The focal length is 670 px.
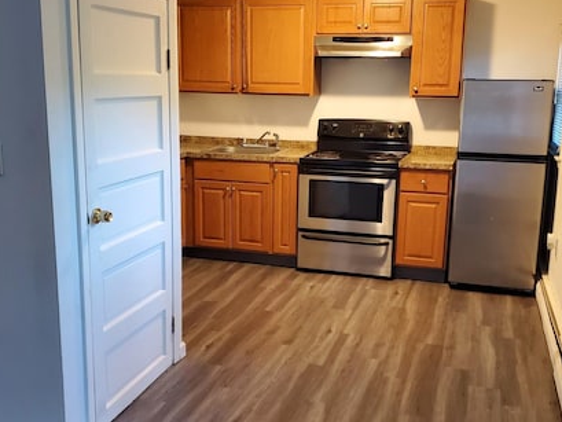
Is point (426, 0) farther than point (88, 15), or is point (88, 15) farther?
point (426, 0)

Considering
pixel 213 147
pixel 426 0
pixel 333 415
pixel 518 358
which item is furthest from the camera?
pixel 213 147

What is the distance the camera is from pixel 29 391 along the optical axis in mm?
2504

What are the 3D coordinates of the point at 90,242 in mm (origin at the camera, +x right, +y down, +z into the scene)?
(-737, 122, 2563)

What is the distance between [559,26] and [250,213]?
2.66 m

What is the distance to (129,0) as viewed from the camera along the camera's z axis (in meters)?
2.74

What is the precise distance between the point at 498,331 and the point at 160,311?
2031mm

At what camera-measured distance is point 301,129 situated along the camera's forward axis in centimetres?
559

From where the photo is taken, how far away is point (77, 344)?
8.33ft

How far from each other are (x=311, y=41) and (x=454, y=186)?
1541 mm

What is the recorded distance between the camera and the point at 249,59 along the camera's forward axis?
207 inches

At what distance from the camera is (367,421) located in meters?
2.88

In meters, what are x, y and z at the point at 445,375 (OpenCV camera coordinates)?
(0.83, 0.83, 3.33)

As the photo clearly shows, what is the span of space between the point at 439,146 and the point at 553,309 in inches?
67.3

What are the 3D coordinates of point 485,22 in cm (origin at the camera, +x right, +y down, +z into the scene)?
(152, -140, 499)

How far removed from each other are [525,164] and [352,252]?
1367 mm

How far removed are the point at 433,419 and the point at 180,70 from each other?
360cm

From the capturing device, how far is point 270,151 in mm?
5448

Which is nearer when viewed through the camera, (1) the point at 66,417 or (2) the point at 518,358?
(1) the point at 66,417

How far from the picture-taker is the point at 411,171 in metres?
4.77

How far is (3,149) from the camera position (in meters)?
2.34

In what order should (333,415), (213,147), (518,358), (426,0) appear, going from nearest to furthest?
1. (333,415)
2. (518,358)
3. (426,0)
4. (213,147)

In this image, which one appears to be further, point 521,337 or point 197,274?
point 197,274
